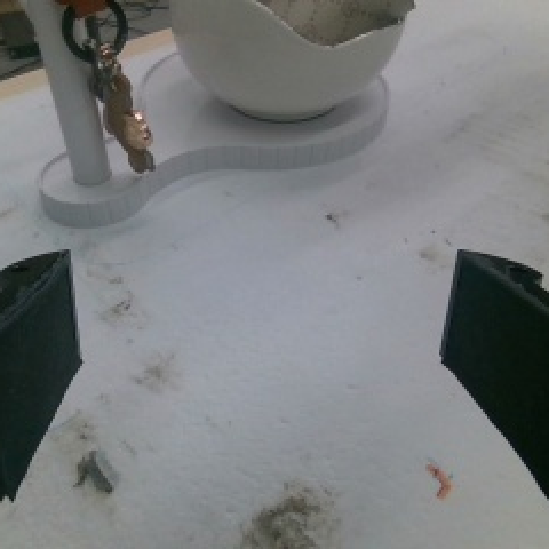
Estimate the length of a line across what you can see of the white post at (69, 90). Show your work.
True size ≈ 1.8 cm
Edge pixels: (52, 95), (87, 85)
Size in pixels = √((87 - 52)² + (95 - 85)²) = 36 px
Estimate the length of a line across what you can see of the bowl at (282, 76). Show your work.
True size ≈ 11.4 cm
Edge pixels: (178, 49), (377, 74)
Size in pixels = √((377 - 178)² + (74 - 49)²) = 201 px
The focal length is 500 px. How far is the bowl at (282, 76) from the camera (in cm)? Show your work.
Distance from the camera = focal length × true size / size in pixels = 500 × 11.4 / 201 = 28.4 cm
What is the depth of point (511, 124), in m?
0.329
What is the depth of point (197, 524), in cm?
15.6
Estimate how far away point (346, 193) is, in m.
0.277
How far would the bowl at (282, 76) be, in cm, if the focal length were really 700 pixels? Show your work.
Distance from the camera = focal length × true size / size in pixels = 700 × 11.4 / 201 = 39.7 cm
